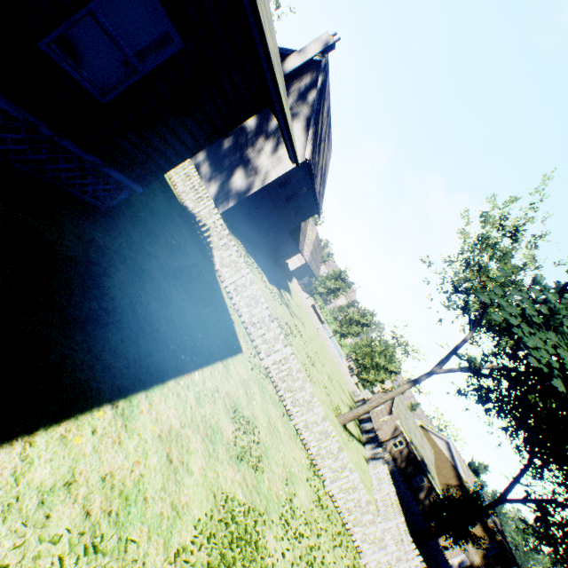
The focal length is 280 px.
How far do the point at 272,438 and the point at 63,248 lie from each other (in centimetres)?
727

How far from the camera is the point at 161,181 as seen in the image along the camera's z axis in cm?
1147

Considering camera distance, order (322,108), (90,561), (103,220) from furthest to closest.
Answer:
(322,108) > (103,220) > (90,561)

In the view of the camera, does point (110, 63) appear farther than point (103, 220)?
Yes

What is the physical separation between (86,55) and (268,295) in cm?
1481

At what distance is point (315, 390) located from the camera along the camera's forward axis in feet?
57.8

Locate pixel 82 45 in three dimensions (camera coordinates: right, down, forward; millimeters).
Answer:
(-5162, -6119, 7293)

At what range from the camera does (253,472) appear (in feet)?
21.8

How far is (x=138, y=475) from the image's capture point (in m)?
3.99

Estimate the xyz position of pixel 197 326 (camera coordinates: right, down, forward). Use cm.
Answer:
(-242, 118, 794)

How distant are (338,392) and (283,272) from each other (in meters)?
18.2

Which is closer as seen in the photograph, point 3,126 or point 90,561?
point 90,561

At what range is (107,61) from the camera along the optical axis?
23.2ft

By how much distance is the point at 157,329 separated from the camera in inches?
243

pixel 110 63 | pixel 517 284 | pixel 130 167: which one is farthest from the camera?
pixel 517 284

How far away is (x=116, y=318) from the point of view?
206 inches

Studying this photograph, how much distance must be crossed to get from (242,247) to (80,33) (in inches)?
550

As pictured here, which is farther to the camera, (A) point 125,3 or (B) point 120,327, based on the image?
(A) point 125,3

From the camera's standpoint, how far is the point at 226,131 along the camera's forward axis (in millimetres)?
6391

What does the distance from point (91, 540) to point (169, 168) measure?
255 inches

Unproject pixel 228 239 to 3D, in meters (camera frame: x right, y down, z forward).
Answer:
(-2.34, -1.89, 11.97)

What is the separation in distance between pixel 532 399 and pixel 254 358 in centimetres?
1490

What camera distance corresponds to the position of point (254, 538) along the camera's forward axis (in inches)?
212
